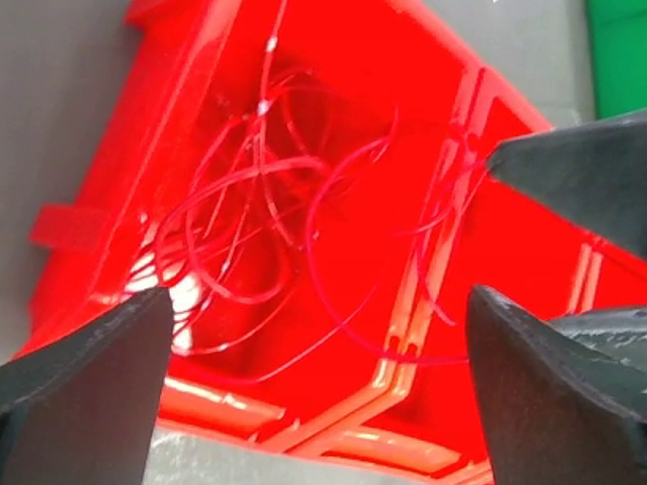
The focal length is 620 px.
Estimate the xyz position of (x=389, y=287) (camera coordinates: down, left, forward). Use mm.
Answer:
(17, -25, 239)

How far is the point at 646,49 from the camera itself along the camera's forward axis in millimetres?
430

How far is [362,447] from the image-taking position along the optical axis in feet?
0.92

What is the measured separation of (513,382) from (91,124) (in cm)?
18.4

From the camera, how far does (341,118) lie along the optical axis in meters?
0.29

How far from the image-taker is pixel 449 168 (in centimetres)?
24.7

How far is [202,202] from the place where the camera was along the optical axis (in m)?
0.26

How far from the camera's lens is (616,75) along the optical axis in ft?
1.49

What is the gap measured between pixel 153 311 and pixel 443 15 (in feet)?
0.95

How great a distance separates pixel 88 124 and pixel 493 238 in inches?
9.19

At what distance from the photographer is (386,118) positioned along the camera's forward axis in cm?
27.2

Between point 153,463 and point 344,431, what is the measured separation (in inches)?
3.20

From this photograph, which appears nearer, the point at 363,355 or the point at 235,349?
the point at 363,355

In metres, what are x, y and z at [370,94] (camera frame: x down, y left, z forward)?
(-0.067, -0.021, 0.276)

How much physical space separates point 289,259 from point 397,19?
11.7 centimetres

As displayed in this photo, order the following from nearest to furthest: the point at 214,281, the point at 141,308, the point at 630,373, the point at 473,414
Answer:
the point at 630,373 < the point at 141,308 < the point at 214,281 < the point at 473,414

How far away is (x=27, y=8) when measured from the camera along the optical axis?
21.4cm

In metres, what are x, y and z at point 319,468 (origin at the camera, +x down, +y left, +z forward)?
(0.115, 0.002, 0.319)

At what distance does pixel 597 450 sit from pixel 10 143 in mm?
207

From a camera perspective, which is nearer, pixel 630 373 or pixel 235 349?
pixel 630 373

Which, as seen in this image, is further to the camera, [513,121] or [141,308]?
[513,121]

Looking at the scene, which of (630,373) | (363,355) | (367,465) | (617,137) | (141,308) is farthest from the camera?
(367,465)

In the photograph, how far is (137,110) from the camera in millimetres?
208
